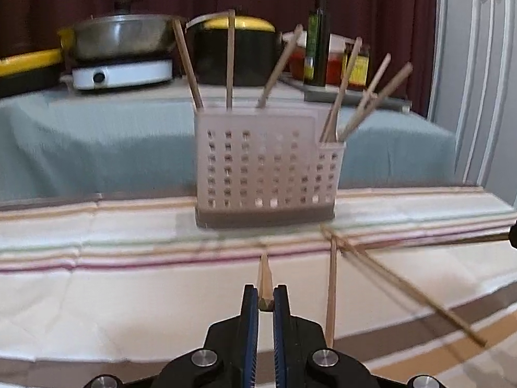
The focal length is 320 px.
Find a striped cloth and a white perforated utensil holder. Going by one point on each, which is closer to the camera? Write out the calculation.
Striped cloth: pixel (32, 302), depth ≈ 24.5 cm
White perforated utensil holder: pixel (264, 169), depth ≈ 37.0 cm
Depths: 24.5 < 37.0
Answer: striped cloth
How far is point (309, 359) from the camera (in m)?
0.08
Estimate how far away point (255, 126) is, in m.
0.34
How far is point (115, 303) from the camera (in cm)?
26.4
